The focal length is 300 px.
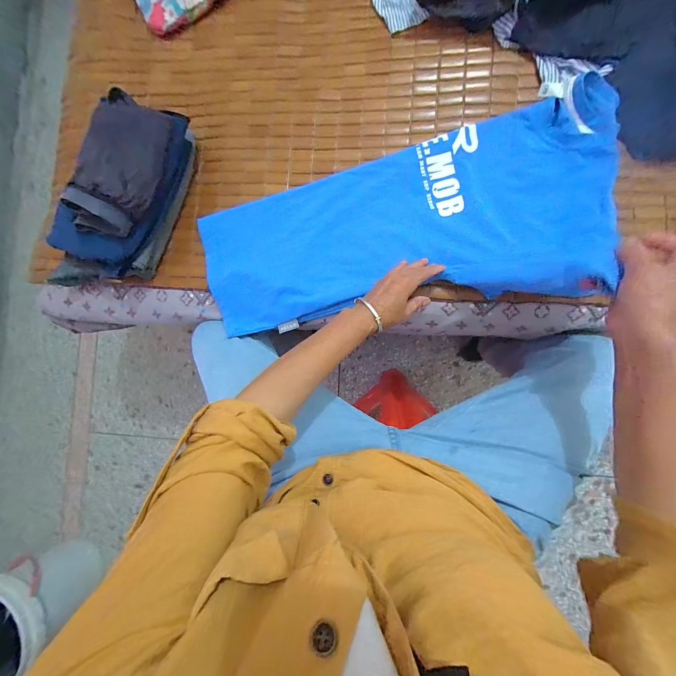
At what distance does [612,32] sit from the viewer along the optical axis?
430 mm

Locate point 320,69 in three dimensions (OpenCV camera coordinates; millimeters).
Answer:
(-31, -483, 537)

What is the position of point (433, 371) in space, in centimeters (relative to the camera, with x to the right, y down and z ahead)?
(28.8, 10.0, 89.4)

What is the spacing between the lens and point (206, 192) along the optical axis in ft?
1.772

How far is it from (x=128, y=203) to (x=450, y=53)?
0.575 m

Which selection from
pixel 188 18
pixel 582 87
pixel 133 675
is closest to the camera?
pixel 133 675

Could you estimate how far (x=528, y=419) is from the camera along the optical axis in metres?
0.401

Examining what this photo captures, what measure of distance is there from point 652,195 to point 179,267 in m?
0.776

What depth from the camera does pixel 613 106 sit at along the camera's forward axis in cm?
42.7

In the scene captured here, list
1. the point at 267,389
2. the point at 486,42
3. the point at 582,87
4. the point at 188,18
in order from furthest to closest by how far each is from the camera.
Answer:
the point at 188,18 > the point at 486,42 > the point at 582,87 > the point at 267,389

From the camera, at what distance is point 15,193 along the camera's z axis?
1.248 metres

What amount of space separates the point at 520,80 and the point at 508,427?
54.4 centimetres

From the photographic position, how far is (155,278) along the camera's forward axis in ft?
1.774

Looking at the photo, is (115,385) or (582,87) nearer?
(582,87)

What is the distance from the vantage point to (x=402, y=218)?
1.628ft

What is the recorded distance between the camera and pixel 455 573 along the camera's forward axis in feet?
0.652

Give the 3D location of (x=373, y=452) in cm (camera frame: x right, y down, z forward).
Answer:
(4.2, 13.5, 35.1)

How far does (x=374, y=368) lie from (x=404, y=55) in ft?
2.336

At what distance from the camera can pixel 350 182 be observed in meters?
0.512

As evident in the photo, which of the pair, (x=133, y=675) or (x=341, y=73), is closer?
(x=133, y=675)

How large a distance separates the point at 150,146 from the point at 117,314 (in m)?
0.292

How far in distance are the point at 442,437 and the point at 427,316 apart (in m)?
0.186

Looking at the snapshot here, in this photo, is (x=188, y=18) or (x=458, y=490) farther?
(x=188, y=18)
